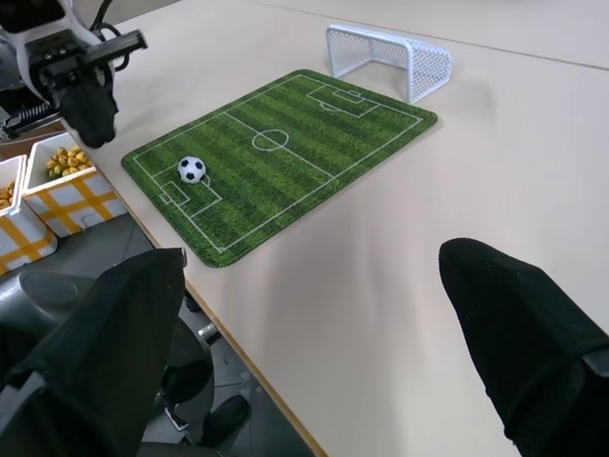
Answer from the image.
I want the one farther from the camera, the surface at <476, 156> or the surface at <409, 328>. Farther: the surface at <476, 156>
Relative to the camera, is the surface at <292, 72> nearer than the surface at <265, 255>? Nope
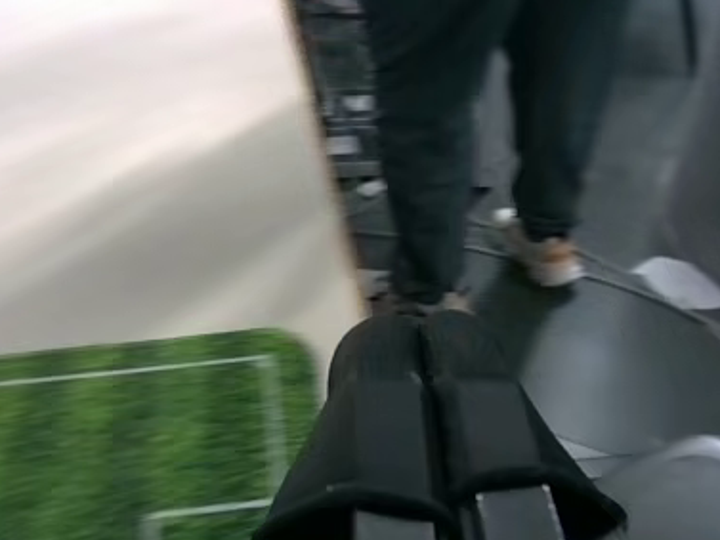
I want the one farther from the camera, the surface at <172, 279> or the surface at <388, 63>. Farther: the surface at <388, 63>
Relative to the camera, is the surface at <104, 380> nearer than the surface at <197, 500>? Nope
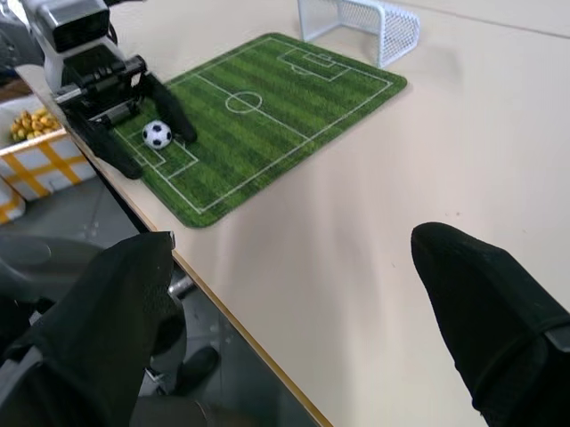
I want the one farther from the camera, the surface at <519, 232> or the surface at <304, 53>. Farther: the surface at <304, 53>
Relative to the camera, is the surface at <313, 262> nearer than the surface at <116, 108>? Yep
